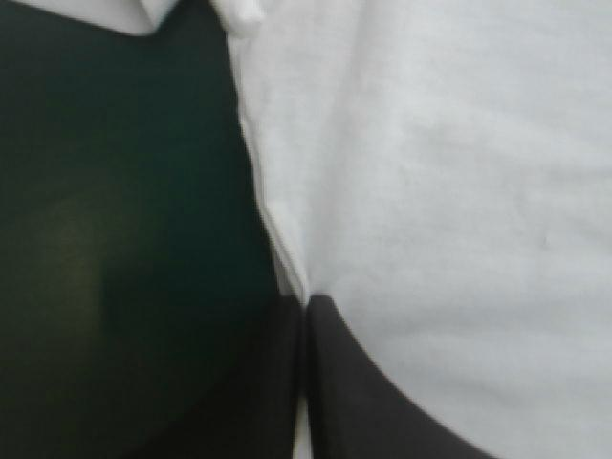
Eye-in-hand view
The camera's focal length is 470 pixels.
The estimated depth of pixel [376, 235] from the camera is 4.8 in.
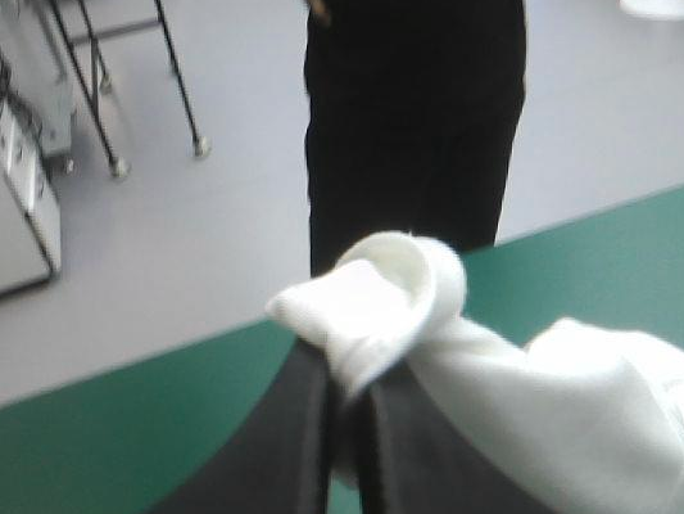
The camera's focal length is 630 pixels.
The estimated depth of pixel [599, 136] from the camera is 96.9 in.
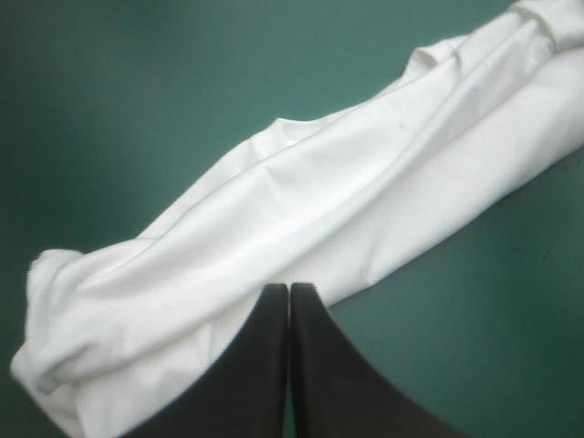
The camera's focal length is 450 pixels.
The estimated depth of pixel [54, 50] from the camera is 13.9 in.
